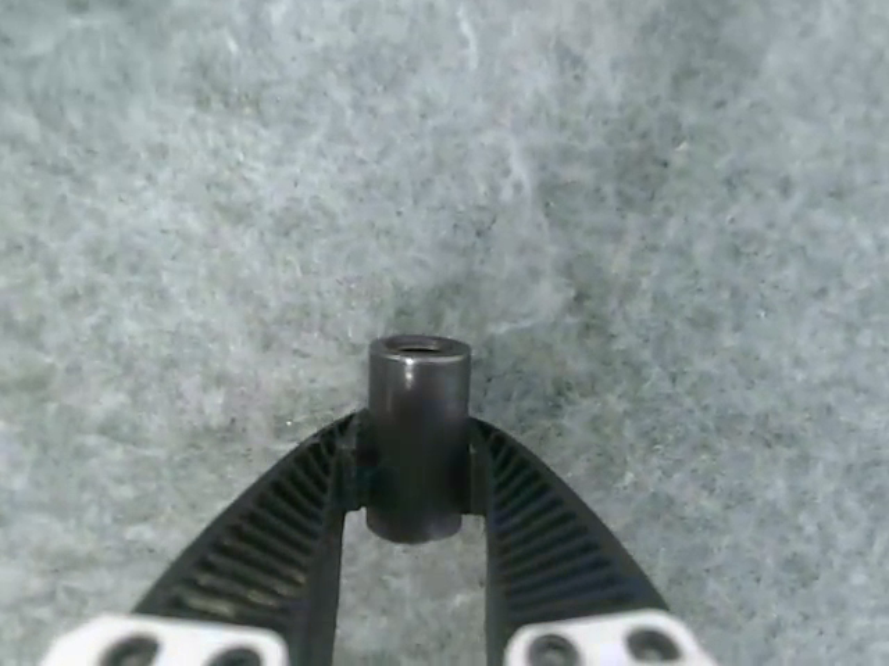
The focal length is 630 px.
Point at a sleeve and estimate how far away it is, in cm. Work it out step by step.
Position in the image: (418, 382)
Opposite edges: (370, 439), (468, 439)
Size in the image = 468 - 370 = 98 px
Real size ~ 1.9 cm
Distance = focal length * real size / size in the image = 630 * 1.9 / 98 = 12.2 cm
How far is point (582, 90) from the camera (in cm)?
13.2
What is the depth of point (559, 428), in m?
0.139
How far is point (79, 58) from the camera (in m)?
0.126
